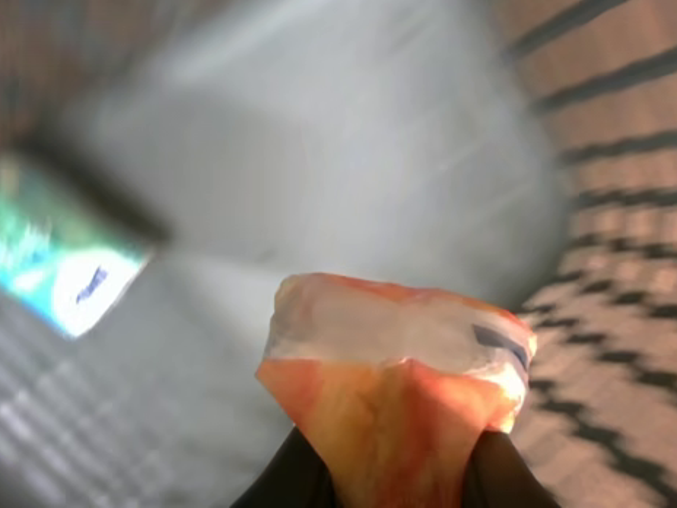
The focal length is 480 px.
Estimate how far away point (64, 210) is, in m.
0.216
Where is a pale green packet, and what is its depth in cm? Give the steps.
Location: (21, 232)
Edges: (8, 293), (75, 193)
Size in the image = √((75 - 8)² + (293 - 193)²) = 120 px
Actual size ≈ 5.3 cm
Distance from the camera = focal length × actual size / size in the image = 480 × 5.3 / 120 = 21.2 cm
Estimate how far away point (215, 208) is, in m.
0.259
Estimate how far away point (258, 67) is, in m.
0.255
